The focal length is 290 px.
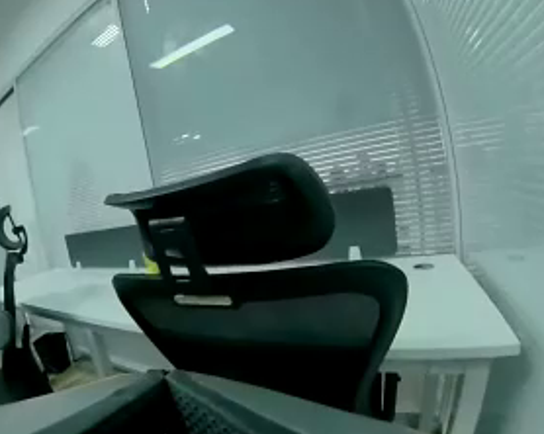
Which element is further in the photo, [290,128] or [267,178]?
[290,128]

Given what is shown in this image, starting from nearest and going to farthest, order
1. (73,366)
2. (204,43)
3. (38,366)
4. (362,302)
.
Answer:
1. (362,302)
2. (38,366)
3. (204,43)
4. (73,366)

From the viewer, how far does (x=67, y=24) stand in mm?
1370

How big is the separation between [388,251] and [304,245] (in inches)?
32.00

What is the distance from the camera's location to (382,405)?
30.62 inches

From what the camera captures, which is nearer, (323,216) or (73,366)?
(323,216)

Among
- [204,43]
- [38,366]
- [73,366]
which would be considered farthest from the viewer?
[73,366]

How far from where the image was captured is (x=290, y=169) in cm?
37.1

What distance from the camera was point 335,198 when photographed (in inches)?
45.27

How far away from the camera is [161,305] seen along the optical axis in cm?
48.5

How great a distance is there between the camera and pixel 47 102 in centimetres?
156.5

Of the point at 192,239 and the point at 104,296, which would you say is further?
the point at 104,296

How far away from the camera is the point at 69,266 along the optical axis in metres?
1.745

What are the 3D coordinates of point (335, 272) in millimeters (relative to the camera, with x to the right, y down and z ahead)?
(82, 69, 387)

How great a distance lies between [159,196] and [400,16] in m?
1.116

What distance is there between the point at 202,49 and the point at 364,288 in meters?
1.243

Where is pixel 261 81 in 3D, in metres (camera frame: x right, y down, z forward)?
(-0.021, -0.550, 1.170)

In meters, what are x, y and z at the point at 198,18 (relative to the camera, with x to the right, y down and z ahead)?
(-0.275, -0.918, 1.192)

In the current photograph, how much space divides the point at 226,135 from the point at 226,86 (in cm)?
21.3

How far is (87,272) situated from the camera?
153.2cm

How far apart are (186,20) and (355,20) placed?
2.425 feet

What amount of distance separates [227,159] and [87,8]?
1336mm

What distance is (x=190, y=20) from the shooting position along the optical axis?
3.946 ft
